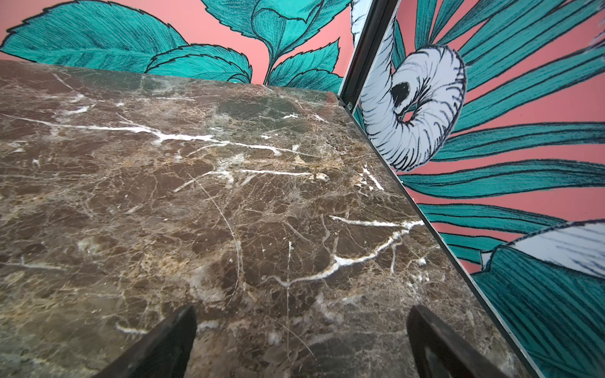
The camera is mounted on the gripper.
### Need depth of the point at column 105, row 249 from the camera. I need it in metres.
0.158 metres

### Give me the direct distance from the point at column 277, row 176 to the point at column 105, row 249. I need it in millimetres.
158 millimetres

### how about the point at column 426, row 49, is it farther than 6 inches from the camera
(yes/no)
Yes

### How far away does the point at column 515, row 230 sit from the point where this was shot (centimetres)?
22.7 centimetres

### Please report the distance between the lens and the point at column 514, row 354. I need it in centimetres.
17.6 centimetres

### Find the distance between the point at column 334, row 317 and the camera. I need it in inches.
6.4 inches

